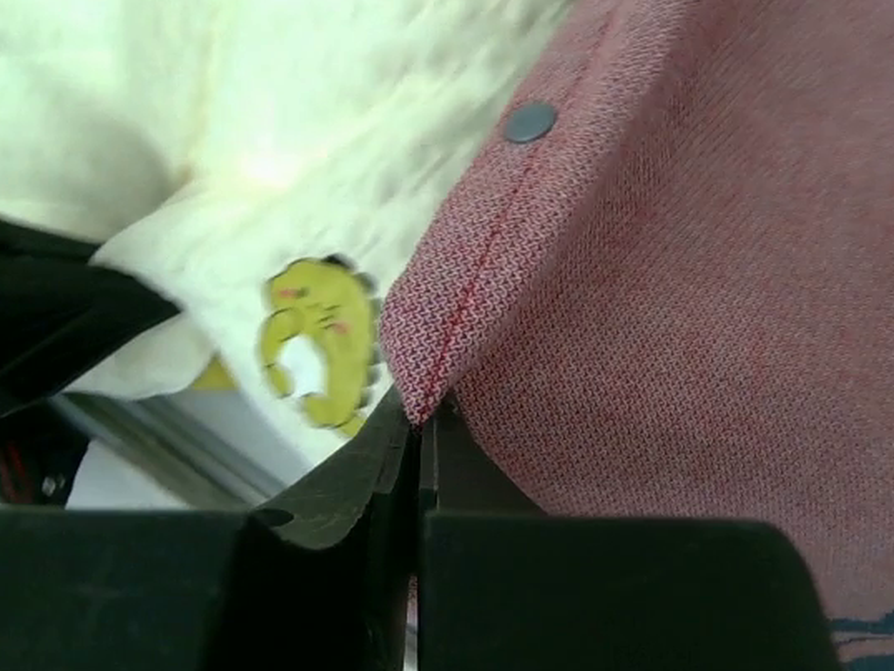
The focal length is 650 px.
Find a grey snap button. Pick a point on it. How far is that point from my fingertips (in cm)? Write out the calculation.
Where the fingertips would meet: at (422, 396), depth ≈ 14.9 cm
Grey snap button: at (530, 122), depth ≈ 12.6 cm
Ahead = object depth − fingertip depth = 12.6 − 14.9 = -2.3 cm
Right of the fingertips ≈ 2.2 cm
Down from the fingertips ≈ -5.6 cm
Total distance = √(ahead² + right² + down²) = √((-2.3)² + 2.2² + (-5.6)²) = 6.4 cm
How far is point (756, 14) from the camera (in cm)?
16.5
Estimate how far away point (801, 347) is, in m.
0.159
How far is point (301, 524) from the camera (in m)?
0.070
